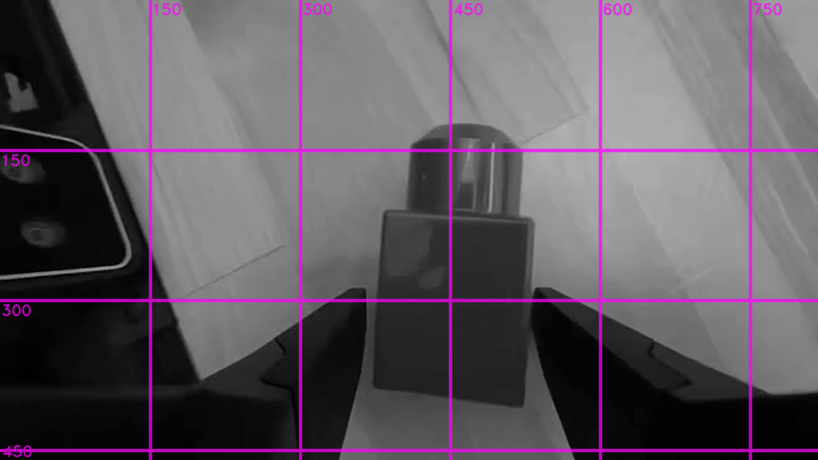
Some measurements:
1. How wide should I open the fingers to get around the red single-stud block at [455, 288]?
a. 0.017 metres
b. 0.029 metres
b. 0.029 metres
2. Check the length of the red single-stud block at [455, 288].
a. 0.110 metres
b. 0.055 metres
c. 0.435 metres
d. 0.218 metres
b. 0.055 metres
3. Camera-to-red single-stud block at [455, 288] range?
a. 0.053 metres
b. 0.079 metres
b. 0.079 metres
